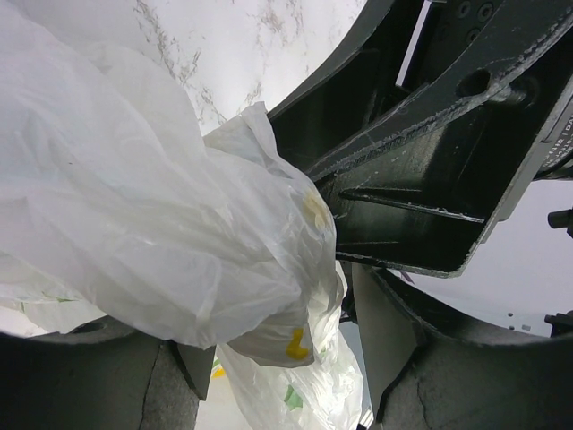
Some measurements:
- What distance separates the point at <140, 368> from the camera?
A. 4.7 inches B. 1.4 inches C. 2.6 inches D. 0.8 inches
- C.
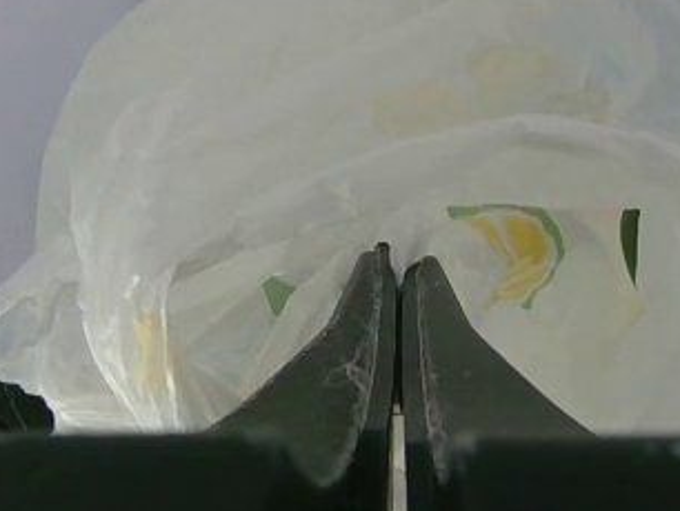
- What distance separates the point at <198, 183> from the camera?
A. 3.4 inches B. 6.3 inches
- B.
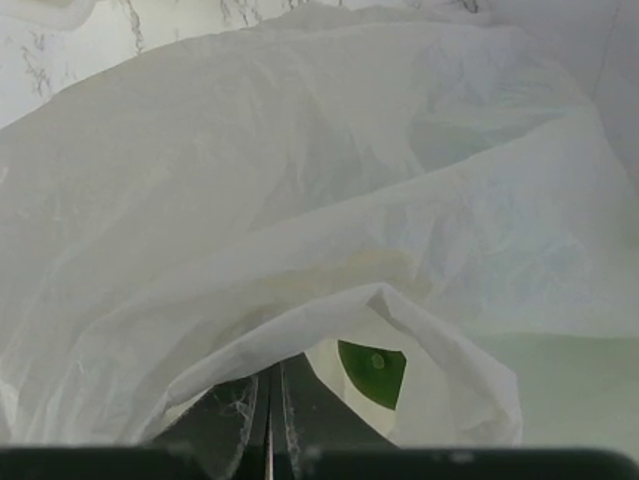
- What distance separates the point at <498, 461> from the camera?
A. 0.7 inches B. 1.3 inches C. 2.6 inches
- B.
